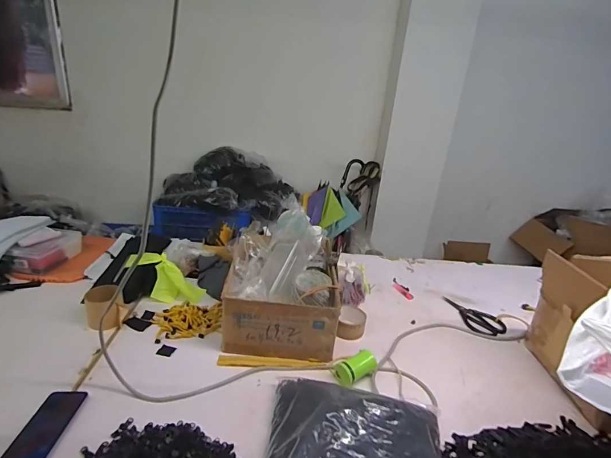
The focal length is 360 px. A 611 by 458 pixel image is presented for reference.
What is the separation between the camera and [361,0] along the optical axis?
92.85 inches

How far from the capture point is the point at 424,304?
1.096m

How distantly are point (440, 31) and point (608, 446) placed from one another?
7.067ft

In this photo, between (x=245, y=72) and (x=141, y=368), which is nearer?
(x=141, y=368)

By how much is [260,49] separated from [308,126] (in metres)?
0.595

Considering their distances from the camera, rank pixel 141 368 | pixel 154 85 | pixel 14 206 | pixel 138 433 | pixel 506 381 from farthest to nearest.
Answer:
pixel 14 206, pixel 154 85, pixel 506 381, pixel 141 368, pixel 138 433

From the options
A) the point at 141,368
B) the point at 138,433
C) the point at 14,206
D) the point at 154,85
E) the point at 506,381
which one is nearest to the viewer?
the point at 138,433

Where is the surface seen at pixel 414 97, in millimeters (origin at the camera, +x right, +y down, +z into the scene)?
(685, -833, 2345)

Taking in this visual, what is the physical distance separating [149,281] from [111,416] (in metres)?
0.432

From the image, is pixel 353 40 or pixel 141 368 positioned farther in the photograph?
pixel 353 40

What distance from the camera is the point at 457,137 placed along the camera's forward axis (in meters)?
2.673

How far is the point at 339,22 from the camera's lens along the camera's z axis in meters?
2.419

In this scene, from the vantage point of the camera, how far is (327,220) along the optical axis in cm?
233.2

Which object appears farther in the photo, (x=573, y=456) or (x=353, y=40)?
(x=353, y=40)

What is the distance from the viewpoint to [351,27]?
2436 millimetres

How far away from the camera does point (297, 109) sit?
8.381 ft

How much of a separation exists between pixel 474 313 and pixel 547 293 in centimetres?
23.2

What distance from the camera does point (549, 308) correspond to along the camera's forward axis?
872 millimetres

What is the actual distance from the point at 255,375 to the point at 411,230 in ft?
7.126

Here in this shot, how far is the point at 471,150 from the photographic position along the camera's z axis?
8.790 feet

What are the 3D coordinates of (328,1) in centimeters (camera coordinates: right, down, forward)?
(14.4, -147.1, 235.2)

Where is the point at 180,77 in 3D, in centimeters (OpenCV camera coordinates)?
(-77.3, -93.2, 218.1)

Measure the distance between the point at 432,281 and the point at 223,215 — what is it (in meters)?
1.305
